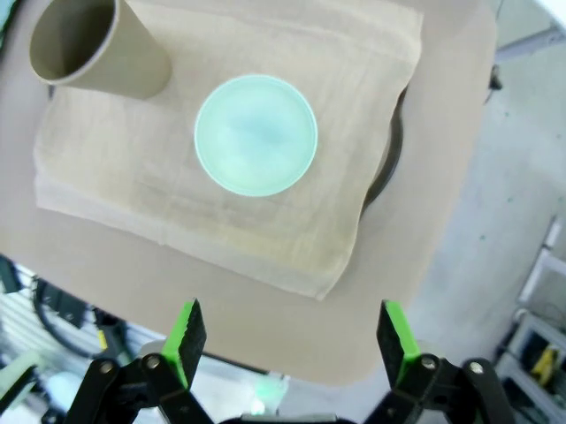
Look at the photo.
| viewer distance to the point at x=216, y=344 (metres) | 0.39 |
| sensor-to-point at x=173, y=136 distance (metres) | 0.34 |
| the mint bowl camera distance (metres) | 0.30 |
